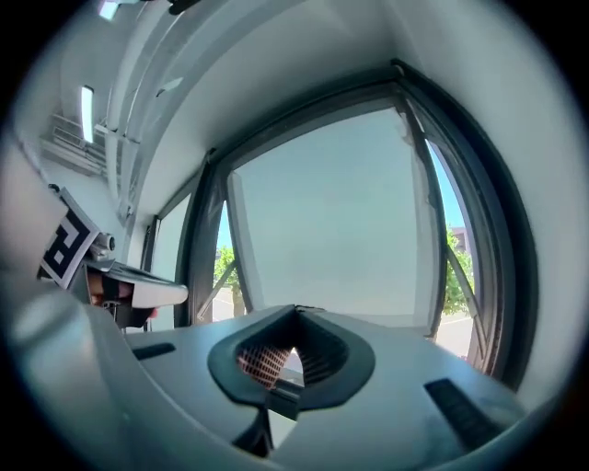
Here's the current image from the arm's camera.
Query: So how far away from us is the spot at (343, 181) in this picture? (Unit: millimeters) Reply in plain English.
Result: From the lens, the spot at (343, 181) is about 431 mm away.
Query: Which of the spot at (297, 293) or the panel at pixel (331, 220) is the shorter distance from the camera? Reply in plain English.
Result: Of the spot at (297, 293) and the panel at pixel (331, 220), the one in front from the camera's view is the panel at pixel (331, 220).
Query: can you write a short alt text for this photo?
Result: a fisheye view from a gripper facing a dark-framed window in a white-walled room.
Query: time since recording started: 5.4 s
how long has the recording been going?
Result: 5.4 seconds
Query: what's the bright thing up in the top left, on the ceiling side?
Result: a tube-style ceiling light
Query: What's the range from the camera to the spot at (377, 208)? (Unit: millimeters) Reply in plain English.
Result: From where the picture was taken, the spot at (377, 208) is about 387 mm away.
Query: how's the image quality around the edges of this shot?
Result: the edges are curved by the fisheye lens and fade to black in the corners.
